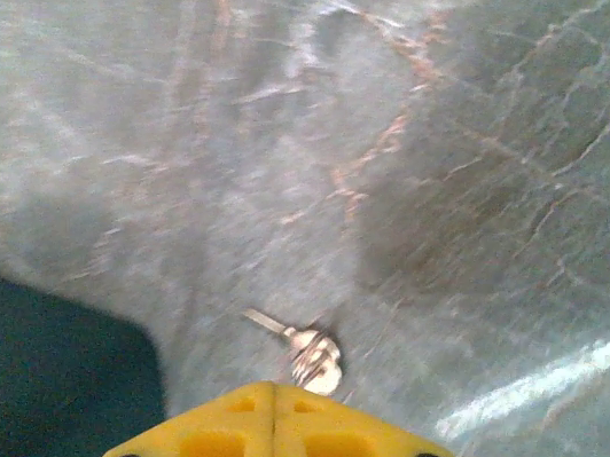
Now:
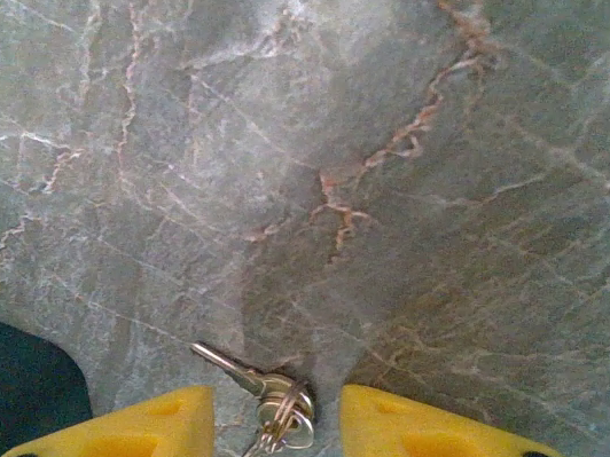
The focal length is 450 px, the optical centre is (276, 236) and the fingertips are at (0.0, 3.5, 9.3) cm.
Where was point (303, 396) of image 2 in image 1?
[329, 347]
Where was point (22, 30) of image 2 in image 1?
[128, 85]
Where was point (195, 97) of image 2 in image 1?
[244, 122]
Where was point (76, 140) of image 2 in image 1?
[162, 158]
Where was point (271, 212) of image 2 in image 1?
[299, 200]
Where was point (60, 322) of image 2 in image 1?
[143, 302]
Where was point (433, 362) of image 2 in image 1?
[426, 307]
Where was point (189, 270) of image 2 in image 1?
[240, 251]
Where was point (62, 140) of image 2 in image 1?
[153, 159]
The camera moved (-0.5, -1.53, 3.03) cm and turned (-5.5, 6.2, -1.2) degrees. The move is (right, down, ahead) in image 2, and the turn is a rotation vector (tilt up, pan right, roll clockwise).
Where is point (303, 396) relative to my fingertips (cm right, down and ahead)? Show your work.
Same point in image 1: (329, 347)
Lens distortion: small
Corrected for the turn = (329, 347) rotated by (5.5, -6.2, 1.2) degrees = (278, 302)
Disparity in y = 302 − 396 = -94 px
Pixels from centre = 302 − 236 = 66 px
Depth = (focal length × move down − pixels from centre × move ahead) / disparity = (450 × (-1.53) − 66 × 3.03) / (-94) = (-688.5 − 199.98) / (-94) = -888.48 / (-94) = 9.5 cm
Right of the camera = (x − centre x) × depth / focal length = (303 − 276) × 9.5 / 450 = 0.6 cm
Down from the camera = (y − centre y) × depth / focal length = (396 − 236) × 9.5 / 450 = 3.4 cm
Offset = (right, down, depth) − fingertips = (0.6, 3.4, 9.5) − (0.0, 3.5, 9.3) = (0.6, -0.1, 0.2) cm
Between the fingers? yes
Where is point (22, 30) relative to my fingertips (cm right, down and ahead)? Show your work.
Same point in image 1: (128, 85)
Lens distortion: small
Corrected for the turn = (128, 85) rotated by (5.5, -6.2, 1.2) degrees = (69, 23)
Disparity in x = 69 − 22 = 47 px
Pixels from centre = 69 − 276 = -207 px
Depth = (focal length × move right − pixels from centre × move ahead) / disparity = (450 × (-0.5) − (-207) × 3.03) / 47 = (-225 − (-627.21)) / 47 = 402.21 / 47 = 8.6 cm
Right of the camera = (x − centre x) × depth / focal length = (22 − 276) × 8.6 / 450 = -4.9 cm
Down from the camera = (y − centre y) × depth / focal length = (30 − 236) × 8.6 / 450 = -3.9 cm
Offset = (right, down, depth) − fingertips = (-4.9, -3.9, 8.6) − (0.0, 3.5, 9.3) = (-4.9, -7.4, -0.7) cm
Between the fingers? no
